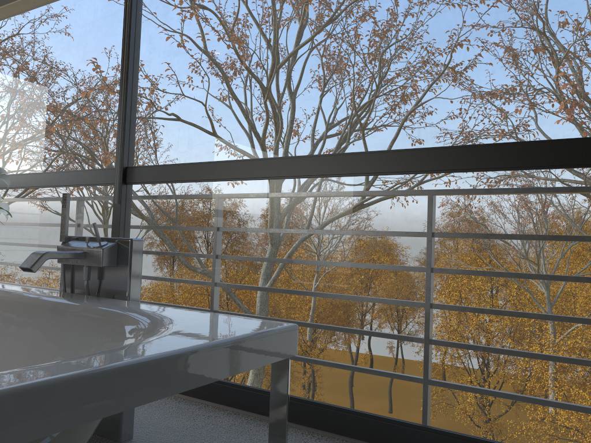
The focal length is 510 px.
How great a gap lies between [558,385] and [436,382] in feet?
92.4

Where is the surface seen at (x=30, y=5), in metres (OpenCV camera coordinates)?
(-3.82, -3.04, 7.37)

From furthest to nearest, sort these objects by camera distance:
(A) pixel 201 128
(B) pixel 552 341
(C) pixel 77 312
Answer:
(B) pixel 552 341, (A) pixel 201 128, (C) pixel 77 312

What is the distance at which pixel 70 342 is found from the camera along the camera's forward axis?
1557mm

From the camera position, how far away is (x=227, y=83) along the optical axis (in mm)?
12503

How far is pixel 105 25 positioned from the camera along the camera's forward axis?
15.5 ft

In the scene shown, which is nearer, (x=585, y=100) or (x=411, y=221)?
(x=411, y=221)

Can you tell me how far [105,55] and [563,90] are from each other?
147 inches

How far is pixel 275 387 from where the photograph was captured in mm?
1400

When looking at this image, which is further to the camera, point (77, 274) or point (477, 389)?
point (477, 389)

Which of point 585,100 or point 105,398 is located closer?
point 105,398

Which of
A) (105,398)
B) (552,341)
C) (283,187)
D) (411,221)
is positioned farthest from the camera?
(552,341)

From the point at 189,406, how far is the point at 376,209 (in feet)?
6.04

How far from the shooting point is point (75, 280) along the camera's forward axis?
197 cm

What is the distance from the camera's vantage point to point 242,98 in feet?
13.0

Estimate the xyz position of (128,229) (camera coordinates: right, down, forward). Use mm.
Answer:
(-1823, 147, 5583)

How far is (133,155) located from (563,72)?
28.2ft

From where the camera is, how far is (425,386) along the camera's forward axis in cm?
461

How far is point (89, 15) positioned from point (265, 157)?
27.3 ft

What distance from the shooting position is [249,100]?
3.95 metres

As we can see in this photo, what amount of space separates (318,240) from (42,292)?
40.6 m

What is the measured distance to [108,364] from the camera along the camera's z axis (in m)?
0.87

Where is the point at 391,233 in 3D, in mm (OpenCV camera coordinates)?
(947, 173, 5046)
